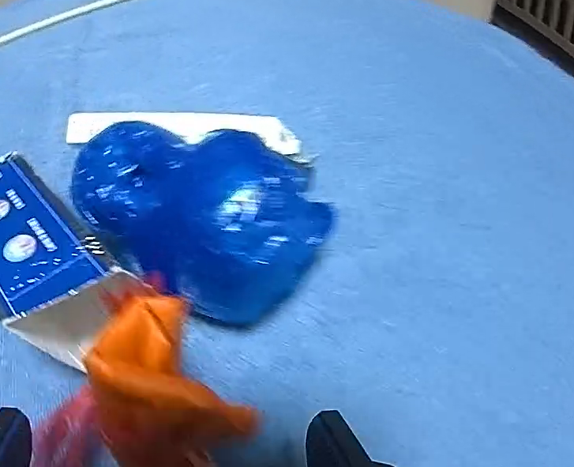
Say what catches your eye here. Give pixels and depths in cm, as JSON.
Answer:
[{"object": "blue toothpaste box", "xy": [31, 242], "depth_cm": 13.8}, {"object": "red shred", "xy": [67, 452], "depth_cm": 14.0}, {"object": "crumpled blue plastic bag", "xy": [212, 218], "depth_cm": 14.6}]

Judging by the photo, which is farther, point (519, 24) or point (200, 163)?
point (519, 24)

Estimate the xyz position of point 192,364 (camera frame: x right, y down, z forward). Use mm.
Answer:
(-34, 48, 169)

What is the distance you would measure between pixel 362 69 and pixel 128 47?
19.6 cm

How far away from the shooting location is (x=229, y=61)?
13.91 inches

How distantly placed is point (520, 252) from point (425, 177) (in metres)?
0.066

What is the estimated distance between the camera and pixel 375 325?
0.187 meters

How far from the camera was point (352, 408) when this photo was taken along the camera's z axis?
161 millimetres

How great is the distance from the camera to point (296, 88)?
0.322 m

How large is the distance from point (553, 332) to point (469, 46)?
311mm

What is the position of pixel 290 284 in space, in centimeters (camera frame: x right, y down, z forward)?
(0.1, 1.7, 16.6)

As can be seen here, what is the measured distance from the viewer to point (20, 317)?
0.121m

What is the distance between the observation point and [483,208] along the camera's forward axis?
243mm

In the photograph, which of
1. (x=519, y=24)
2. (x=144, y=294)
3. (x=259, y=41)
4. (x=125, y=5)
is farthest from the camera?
(x=519, y=24)

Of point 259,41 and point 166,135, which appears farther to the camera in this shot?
point 259,41

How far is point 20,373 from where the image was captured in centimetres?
16.0

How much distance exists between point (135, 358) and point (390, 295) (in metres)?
0.121

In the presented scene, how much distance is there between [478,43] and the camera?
41.7 centimetres
